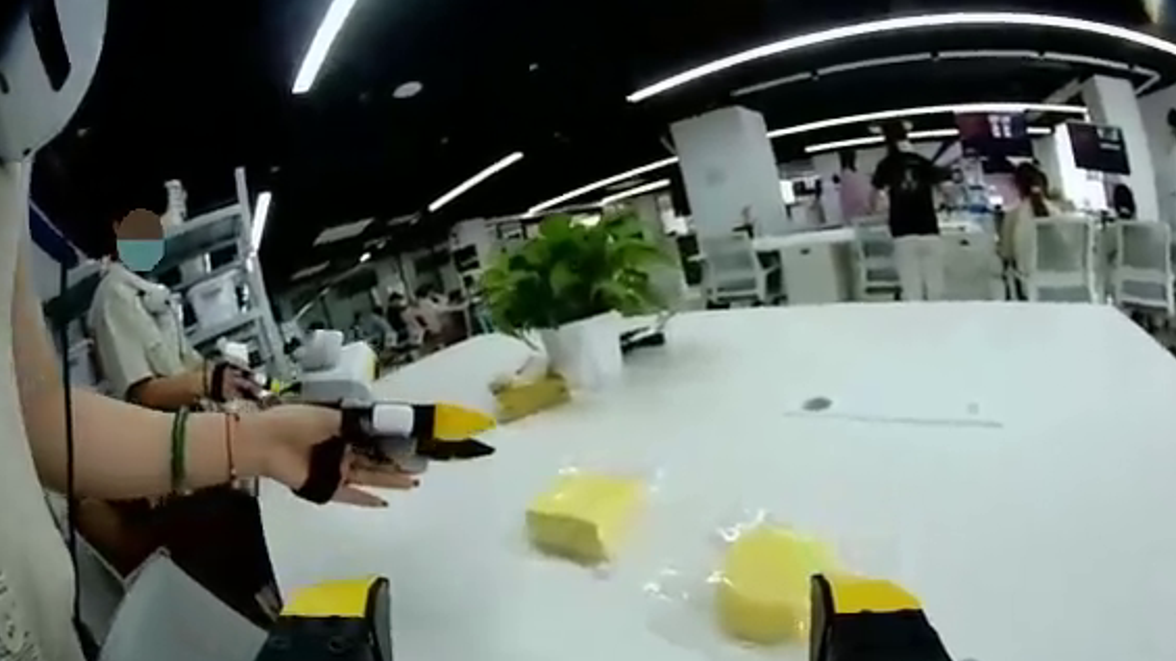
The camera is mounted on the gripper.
> Sliding the rectangular yellow silicone block @ x=580, y=520 straight sideways in the image until it meets the flatter yellow block @ x=770, y=561, which direction would it travel: left or right?
right
> If the rectangular yellow silicone block @ x=580, y=520 were laid flat and centered on top of the plant, would it overhang the edges?
no
> Would it be wrong to call the plant the smaller one compared with the rectangular yellow silicone block @ x=580, y=520?
yes
> Scanning this photo from bottom to top, which do you reach first, the flatter yellow block @ x=770, y=561 or the plant?
the flatter yellow block
> With a barrier placed midway between the plant and the flatter yellow block @ x=770, y=561, which side of it in the image, left or right, would the arm reach to grab the flatter yellow block @ x=770, y=561?
right
> If the picture were mirrored top-to-bottom, would the flatter yellow block @ x=770, y=561 then sit nearer the bottom edge than the plant?
no
